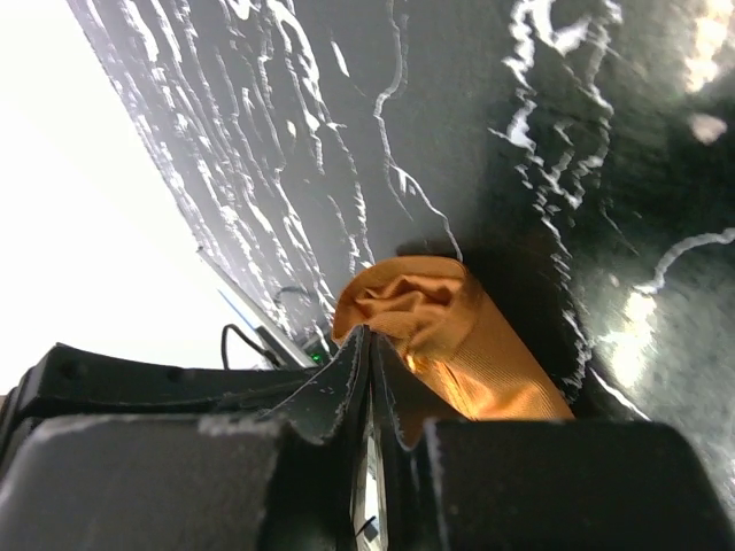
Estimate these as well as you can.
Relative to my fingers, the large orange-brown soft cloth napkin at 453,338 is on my right.
